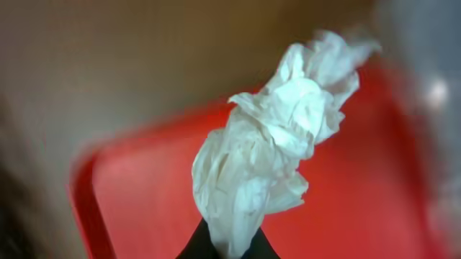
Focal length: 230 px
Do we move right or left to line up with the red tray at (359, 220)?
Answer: Right
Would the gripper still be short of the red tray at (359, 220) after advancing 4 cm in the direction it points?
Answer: Yes
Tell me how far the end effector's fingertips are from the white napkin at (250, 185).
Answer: Roughly 0.9 in
